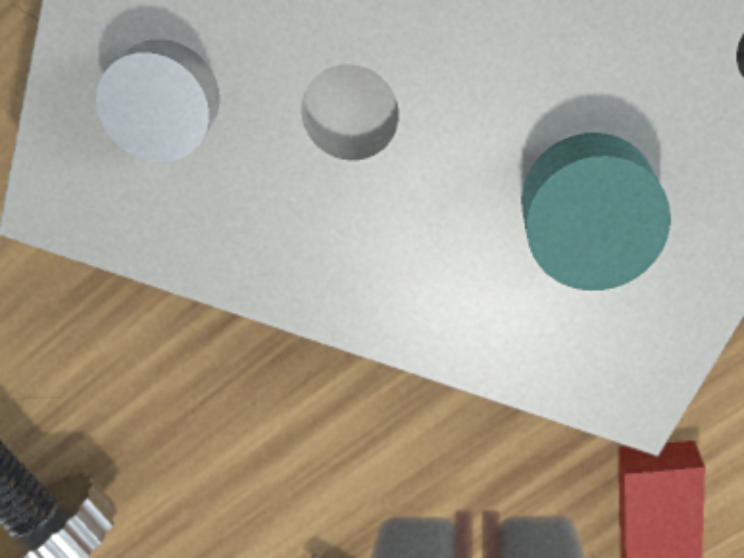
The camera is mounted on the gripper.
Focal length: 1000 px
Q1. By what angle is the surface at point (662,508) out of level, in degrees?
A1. 0°

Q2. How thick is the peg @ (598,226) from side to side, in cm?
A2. 4 cm

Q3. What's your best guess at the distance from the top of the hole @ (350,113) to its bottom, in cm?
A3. 1 cm

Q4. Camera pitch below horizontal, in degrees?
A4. 64°

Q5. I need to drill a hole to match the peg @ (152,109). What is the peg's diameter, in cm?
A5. 3 cm

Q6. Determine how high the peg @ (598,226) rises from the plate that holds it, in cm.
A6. 2 cm

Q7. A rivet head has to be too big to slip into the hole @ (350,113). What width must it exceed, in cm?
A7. 3 cm

